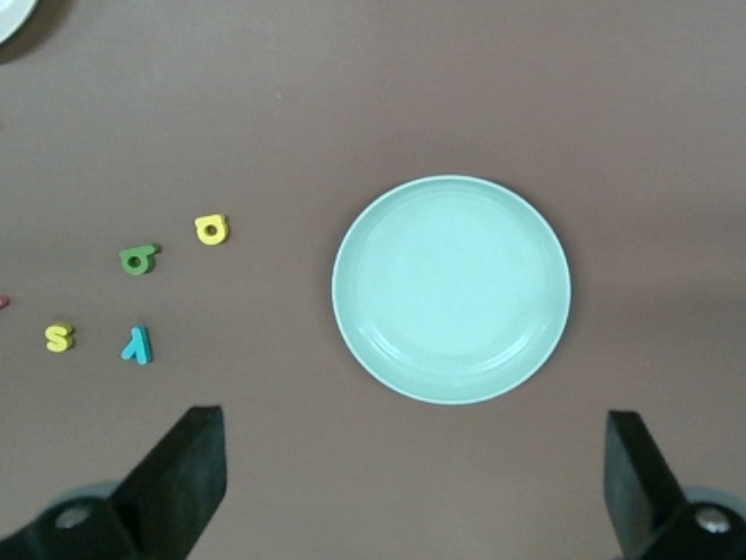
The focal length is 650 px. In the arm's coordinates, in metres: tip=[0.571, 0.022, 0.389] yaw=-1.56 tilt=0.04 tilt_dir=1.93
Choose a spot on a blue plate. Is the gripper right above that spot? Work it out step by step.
Blue plate: at (450, 274)
Going straight down, the gripper lands at: (464, 200)
Error right in the picture ~ -0.014 m
Error up in the picture ~ -0.065 m
Picture right, in the arm's axes = (cos(yaw), sin(yaw)) = (cos(-1.56), sin(-1.56)) = (0.011, -1.000)
Picture up, in the arm's axes = (-sin(yaw), cos(yaw)) = (1.000, 0.011)
Move = error right * picture right + error up * picture up = -0.014 * (0.011, -1.000) + (-0.065) * (1.000, 0.011) = (-0.065, 0.013) m
Goal = tip + move = (0.571, 0.022) + (-0.065, 0.013) = (0.506, 0.035) m
Distance to move = sqrt((-0.065)**2 + 0.013**2) = 0.066 m
Lined up (within 0.02 m)? 0.066 >= 0.02, so no
